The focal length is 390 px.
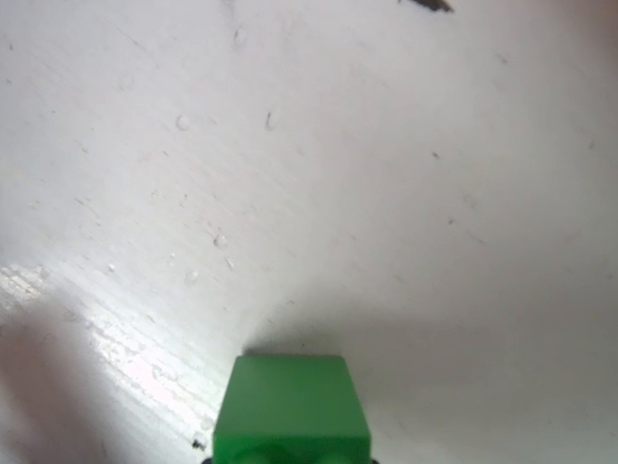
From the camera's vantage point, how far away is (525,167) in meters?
0.109

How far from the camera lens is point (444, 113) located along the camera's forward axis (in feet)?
0.350

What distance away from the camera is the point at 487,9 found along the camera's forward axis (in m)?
0.104

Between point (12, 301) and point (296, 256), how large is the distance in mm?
84

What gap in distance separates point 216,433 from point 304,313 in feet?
0.149

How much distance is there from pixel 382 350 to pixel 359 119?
0.061 metres

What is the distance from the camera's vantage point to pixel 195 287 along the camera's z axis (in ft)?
0.360

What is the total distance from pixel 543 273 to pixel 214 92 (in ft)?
0.330

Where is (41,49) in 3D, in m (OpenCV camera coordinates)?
(-0.070, -0.044, 0.100)

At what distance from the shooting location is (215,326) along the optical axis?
11.2 cm

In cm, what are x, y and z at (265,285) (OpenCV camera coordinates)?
(-1.3, 1.4, 11.1)

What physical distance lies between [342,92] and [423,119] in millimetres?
22

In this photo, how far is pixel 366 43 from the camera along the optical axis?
0.340ft

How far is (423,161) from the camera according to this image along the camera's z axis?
0.354 ft

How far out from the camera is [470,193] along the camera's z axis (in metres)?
0.110

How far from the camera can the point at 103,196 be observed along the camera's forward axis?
10.5cm

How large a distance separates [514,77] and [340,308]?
0.072 metres

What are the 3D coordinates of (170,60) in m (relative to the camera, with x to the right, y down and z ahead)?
(-0.036, -0.041, 0.102)
